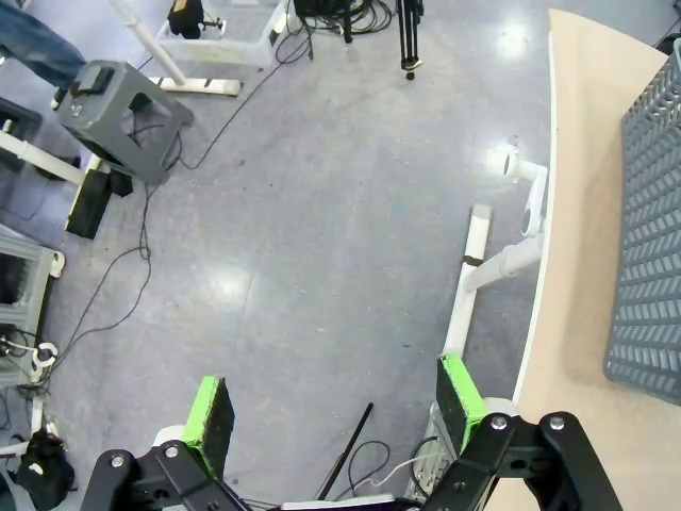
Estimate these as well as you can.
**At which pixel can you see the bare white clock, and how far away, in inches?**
I don't see a bare white clock.

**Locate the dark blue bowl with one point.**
I don't see any dark blue bowl in this image.

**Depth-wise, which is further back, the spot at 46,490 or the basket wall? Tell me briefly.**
The spot at 46,490, it's more distant.

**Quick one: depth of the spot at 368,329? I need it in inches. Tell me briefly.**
That's 46.1 in.

